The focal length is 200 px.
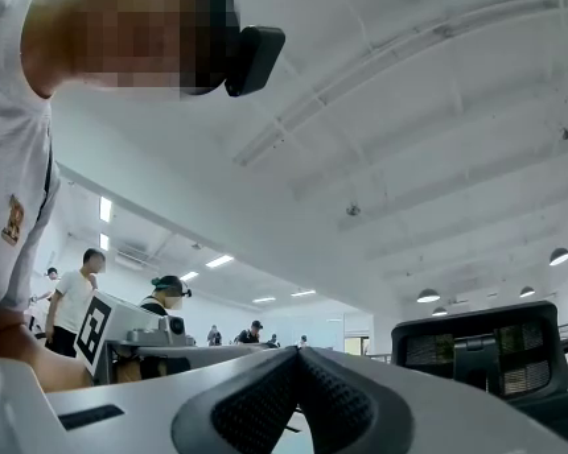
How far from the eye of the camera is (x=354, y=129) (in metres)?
2.626

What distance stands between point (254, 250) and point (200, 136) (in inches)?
70.75

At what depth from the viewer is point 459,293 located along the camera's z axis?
16.774 feet

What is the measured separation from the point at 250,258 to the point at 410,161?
9.674ft

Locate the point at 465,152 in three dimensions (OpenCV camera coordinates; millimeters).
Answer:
(2893, -1292, 2446)

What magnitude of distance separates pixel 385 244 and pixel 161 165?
4.799 metres

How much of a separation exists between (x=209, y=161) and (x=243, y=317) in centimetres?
615.4

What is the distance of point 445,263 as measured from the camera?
4433 mm

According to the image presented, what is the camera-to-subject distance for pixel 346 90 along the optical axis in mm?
1993

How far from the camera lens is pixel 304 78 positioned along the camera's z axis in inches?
77.97

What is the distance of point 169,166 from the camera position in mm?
2253

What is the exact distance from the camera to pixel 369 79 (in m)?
1.840

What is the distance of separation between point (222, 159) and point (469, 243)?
5.749 metres

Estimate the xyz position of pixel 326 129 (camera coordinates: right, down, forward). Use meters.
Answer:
(0.589, -1.385, 2.676)

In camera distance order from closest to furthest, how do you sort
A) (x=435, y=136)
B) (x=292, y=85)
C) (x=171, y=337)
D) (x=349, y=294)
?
(x=171, y=337) → (x=292, y=85) → (x=435, y=136) → (x=349, y=294)

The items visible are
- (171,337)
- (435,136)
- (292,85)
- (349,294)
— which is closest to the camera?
(171,337)

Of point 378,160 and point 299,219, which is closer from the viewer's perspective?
point 378,160

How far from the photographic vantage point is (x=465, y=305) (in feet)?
15.511

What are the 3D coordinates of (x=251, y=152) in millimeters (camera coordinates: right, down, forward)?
(-481, -1104, 2885)

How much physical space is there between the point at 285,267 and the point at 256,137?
1.978 meters

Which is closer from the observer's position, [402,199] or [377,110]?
[377,110]

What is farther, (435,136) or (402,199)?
(402,199)

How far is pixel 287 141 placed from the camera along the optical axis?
2828mm
